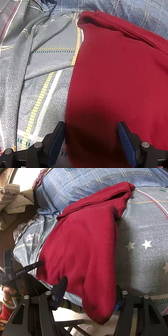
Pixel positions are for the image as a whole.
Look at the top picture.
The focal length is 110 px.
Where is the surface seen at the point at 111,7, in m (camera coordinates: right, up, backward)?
(0.120, 0.356, -0.418)

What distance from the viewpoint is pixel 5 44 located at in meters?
0.212

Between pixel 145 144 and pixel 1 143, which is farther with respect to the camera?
pixel 1 143

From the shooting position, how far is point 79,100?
15.5 cm

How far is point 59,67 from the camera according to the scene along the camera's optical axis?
0.636ft

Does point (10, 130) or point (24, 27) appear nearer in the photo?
point (10, 130)

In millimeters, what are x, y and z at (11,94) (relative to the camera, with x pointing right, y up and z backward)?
(-108, -12, -140)

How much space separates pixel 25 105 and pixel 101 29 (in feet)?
0.931

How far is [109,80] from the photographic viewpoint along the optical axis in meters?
0.184

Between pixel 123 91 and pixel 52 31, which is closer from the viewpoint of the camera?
pixel 123 91

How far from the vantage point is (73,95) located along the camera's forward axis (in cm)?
15.8

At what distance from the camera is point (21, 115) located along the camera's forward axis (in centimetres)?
13.4

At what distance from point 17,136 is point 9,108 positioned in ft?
0.136

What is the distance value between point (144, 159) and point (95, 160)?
0.073 metres

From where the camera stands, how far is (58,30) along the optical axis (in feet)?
0.903

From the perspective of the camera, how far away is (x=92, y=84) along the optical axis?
172mm

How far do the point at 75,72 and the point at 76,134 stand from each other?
0.332 feet
